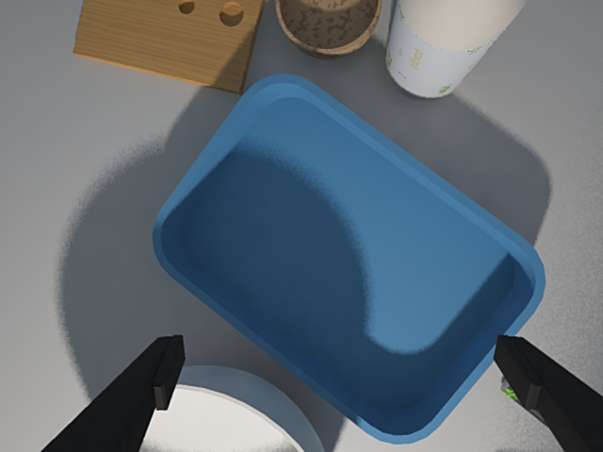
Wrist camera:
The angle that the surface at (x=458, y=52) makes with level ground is 90°.
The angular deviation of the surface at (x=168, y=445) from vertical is 90°.
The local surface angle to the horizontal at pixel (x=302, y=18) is 0°.
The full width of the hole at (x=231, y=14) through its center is 0.017 meters.
